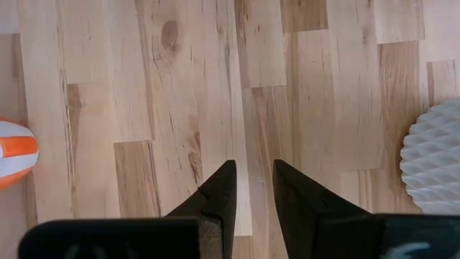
Prompt: In order to align with the orange-and-white mug, should the arm translate left or right?
Response: Left.

Prompt: What's the depth to the orange-and-white mug in centimeters?
Response: 17.1 cm.

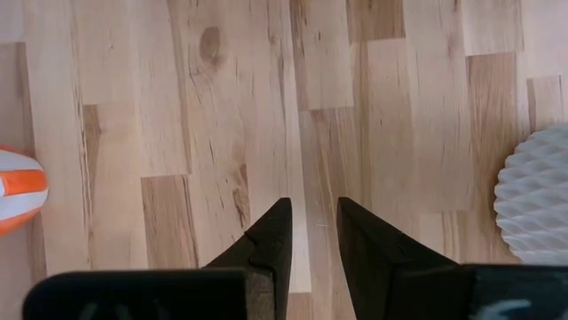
Prompt: In order to align with the orange-and-white mug, should the arm translate left or right?
Response: Left.

Prompt: What's the depth to the orange-and-white mug in centimeters?
Response: 17.2 cm.

